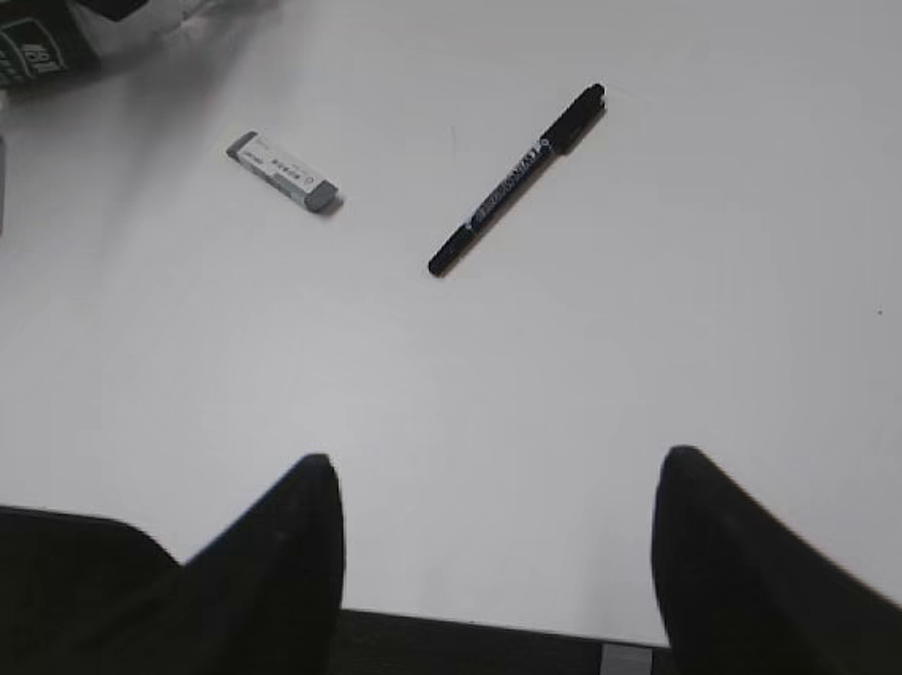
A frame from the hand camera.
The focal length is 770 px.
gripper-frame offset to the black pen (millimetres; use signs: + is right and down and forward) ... 34, -7, 298
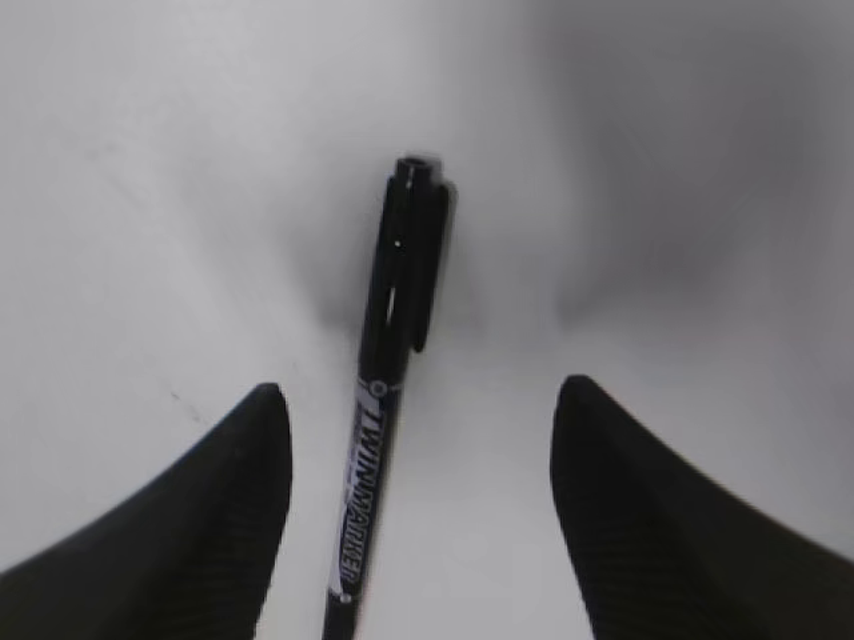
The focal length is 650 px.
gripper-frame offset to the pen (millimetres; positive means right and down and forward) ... -3, -23, 21
